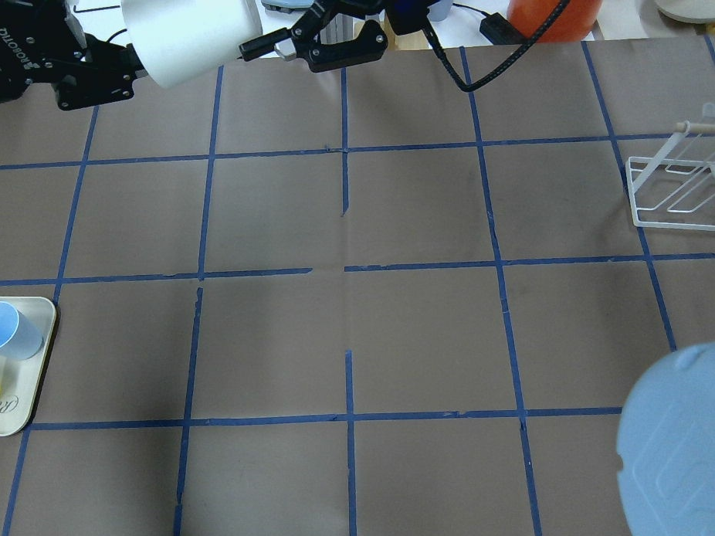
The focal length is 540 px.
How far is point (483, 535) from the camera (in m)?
0.71
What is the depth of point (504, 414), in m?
0.77
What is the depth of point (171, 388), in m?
0.82
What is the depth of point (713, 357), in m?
0.22
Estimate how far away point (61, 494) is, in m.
0.77
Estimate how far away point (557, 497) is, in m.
0.73
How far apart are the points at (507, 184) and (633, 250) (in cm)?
22.7
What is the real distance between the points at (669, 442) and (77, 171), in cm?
101.4
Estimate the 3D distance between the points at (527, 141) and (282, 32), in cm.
69.0
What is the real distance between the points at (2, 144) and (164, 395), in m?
0.62
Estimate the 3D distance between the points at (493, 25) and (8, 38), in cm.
105.6
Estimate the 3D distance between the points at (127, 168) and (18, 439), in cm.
48.8
